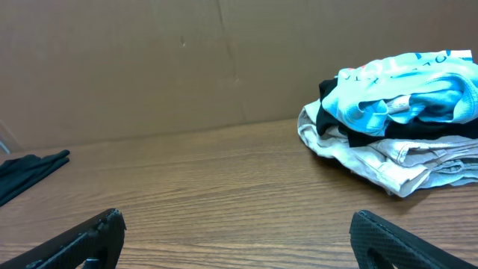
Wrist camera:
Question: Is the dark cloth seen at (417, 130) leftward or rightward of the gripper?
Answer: right

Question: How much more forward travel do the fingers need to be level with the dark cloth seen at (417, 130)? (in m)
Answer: 0.217 metres

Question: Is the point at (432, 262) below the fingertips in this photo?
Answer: yep

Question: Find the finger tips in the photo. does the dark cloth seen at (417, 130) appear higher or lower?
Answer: higher

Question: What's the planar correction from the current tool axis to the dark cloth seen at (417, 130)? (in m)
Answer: 0.234 metres right; 0.055 metres down

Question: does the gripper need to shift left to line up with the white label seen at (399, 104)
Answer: nope

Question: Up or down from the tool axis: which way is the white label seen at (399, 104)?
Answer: down

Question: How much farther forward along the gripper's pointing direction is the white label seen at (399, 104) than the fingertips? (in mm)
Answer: 220 millimetres

